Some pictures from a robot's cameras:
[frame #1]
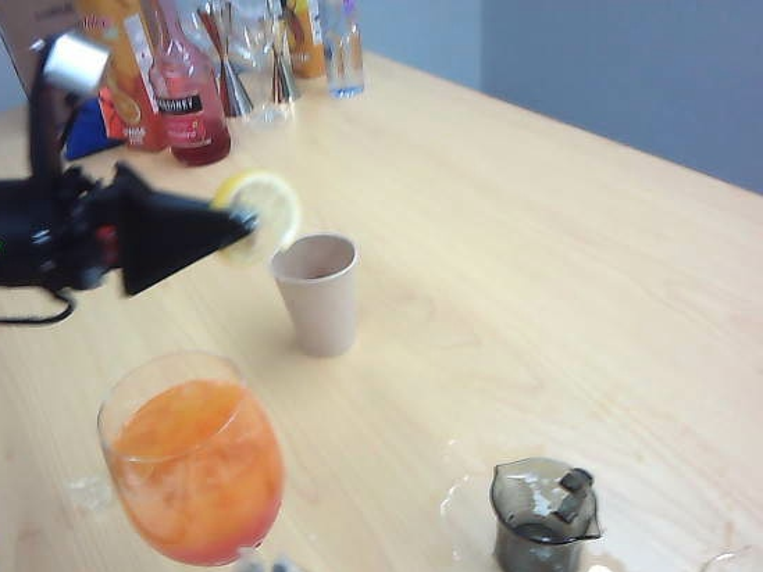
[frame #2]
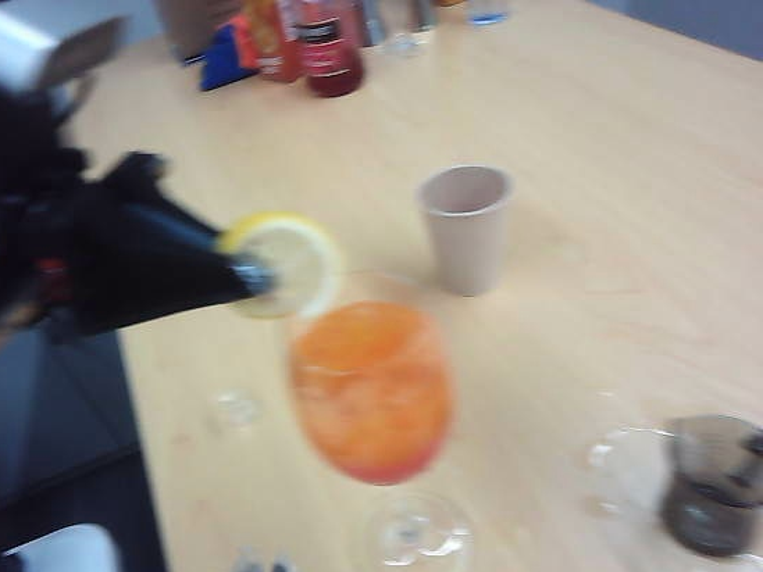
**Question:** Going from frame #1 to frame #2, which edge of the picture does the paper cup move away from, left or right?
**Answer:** left

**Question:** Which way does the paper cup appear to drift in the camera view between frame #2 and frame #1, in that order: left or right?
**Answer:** left

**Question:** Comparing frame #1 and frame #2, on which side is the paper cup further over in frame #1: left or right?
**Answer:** left

